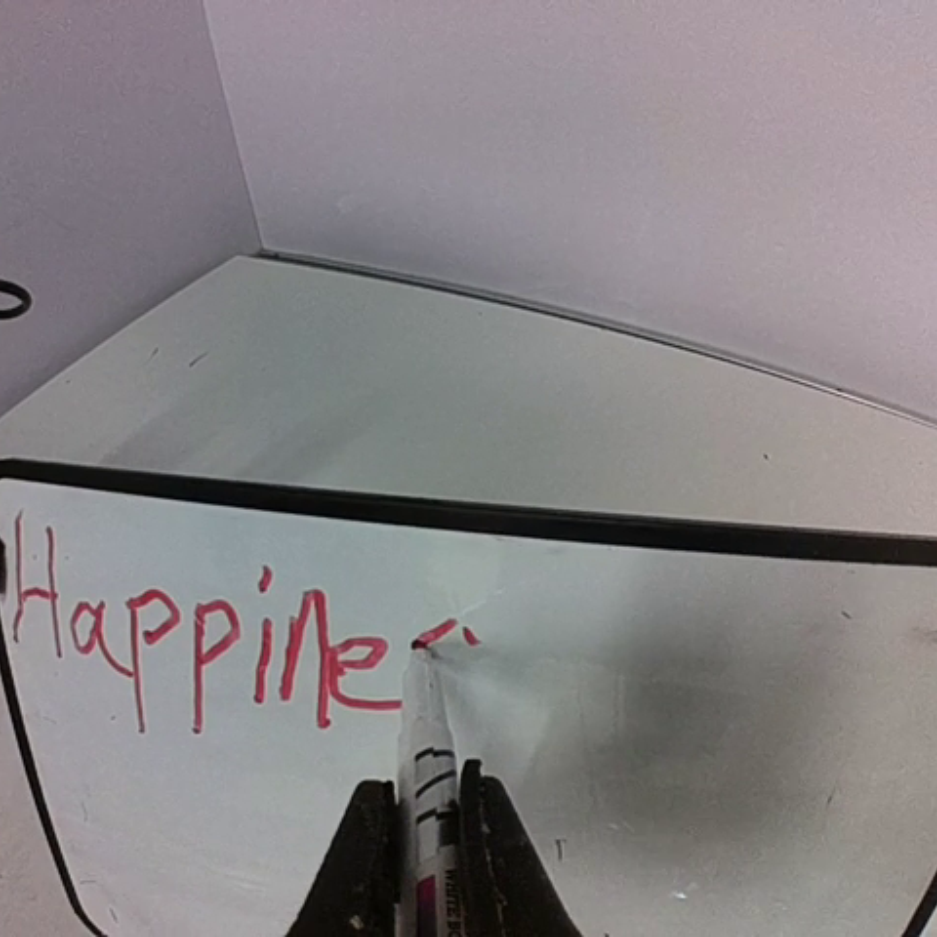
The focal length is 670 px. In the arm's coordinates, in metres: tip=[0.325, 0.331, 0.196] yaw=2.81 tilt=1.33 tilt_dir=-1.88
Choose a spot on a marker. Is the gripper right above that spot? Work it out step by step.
Marker: pixel (432, 912)
Where the gripper would land: below the image
Offset right in the image ≈ 0.002 m
Offset up in the image ≈ -0.021 m (measured in the arm's xy plane; from this camera angle, the point appears above the landing spot)
Image right, in the arm's axes = (cos(yaw), sin(yaw)) = (cos(2.81), sin(2.81)) = (-0.946, 0.326)
Image up, in the arm's axes = (-sin(yaw), cos(yaw)) = (-0.326, -0.946)
Move = offset right · image right + offset up · image up = 0.002 · (-0.946, 0.326) + (-0.021) · (-0.326, -0.946) = (0.005, 0.021) m
Goal = tip + move = (0.325, 0.331) + (0.005, 0.021) = (0.330, 0.352) m
Length of the move = √(0.005² + 0.021²) = 0.022 m
Lined up (within 0.02 m)? 0.022 ≥ 0.02, so no
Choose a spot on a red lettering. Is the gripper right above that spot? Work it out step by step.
Red lettering: pixel (202, 654)
Where the gripper would land: below the image
Offset right in the image ≈ -0.065 m
Offset up in the image ≈ 0.057 m
Image right, in the arm's axes = (cos(yaw), sin(yaw)) = (cos(2.81), sin(2.81)) = (-0.946, 0.326)
Image up, in the arm's axes = (-sin(yaw), cos(yaw)) = (-0.326, -0.946)
Move = offset right · image right + offset up · image up = -0.065 · (-0.946, 0.326) + 0.057 · (-0.326, -0.946) = (0.043, -0.075) m
Goal = tip + move = (0.325, 0.331) + (0.043, -0.075) = (0.368, 0.256) m
Length of the move = √(0.043² + (-0.075)²) = 0.086 m
Lined up (within 0.02 m)? 0.086 ≥ 0.02, so no
